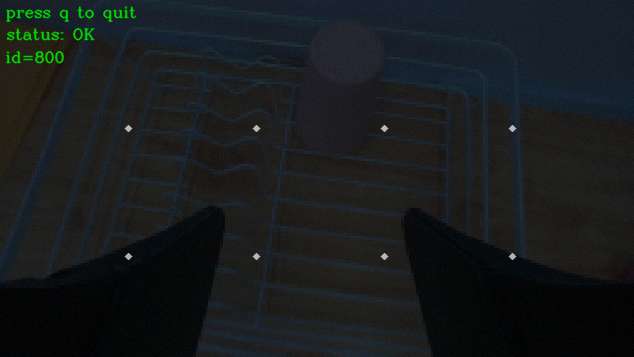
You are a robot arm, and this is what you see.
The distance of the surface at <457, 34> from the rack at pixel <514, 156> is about 0.162 meters.
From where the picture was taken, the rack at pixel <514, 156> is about 0.273 meters away.
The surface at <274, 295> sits 0.346 meters from the camera.
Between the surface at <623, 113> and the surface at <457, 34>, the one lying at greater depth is the surface at <623, 113>.
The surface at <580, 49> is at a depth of 0.349 meters.
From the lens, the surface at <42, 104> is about 0.400 meters away.
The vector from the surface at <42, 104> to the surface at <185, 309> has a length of 0.440 meters.
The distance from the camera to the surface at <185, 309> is 0.107 meters.
